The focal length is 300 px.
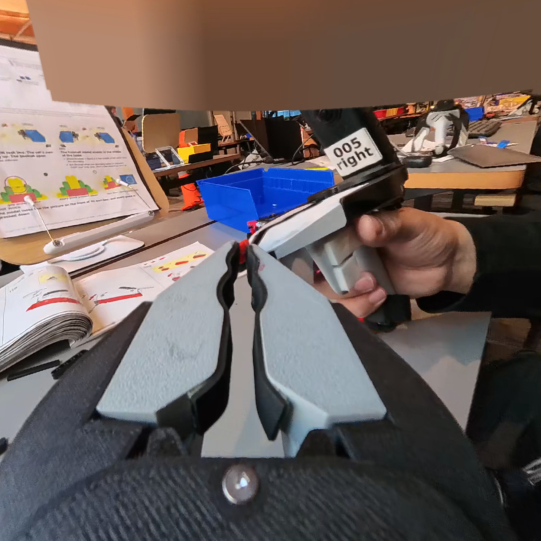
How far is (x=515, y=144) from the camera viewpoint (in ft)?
2.88

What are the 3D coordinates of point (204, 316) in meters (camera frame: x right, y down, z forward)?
(-0.021, 0.014, 0.089)

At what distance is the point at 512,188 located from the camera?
0.65 m

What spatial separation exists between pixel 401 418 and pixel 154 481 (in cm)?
5.0

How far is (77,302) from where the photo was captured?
13.57 inches

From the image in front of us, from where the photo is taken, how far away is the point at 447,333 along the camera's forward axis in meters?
0.31

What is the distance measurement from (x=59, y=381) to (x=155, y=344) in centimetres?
2.3

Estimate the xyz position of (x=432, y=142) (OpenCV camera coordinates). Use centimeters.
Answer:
(48.5, -39.0, 97.5)

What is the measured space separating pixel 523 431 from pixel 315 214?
0.742ft

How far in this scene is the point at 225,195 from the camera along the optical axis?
0.66 metres

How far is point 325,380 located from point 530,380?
0.36 metres

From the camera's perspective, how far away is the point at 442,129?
821 mm

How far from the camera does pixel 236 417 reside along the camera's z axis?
0.755 feet

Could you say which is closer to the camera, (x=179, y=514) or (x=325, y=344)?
(x=179, y=514)

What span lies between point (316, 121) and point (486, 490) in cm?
25.1

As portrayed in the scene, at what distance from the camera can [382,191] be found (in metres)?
0.19

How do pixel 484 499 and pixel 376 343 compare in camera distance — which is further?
pixel 376 343

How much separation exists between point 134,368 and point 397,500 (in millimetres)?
59

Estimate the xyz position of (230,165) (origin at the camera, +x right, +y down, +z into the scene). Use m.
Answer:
(-0.377, -0.929, 2.643)

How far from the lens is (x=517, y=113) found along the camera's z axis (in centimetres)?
237.9
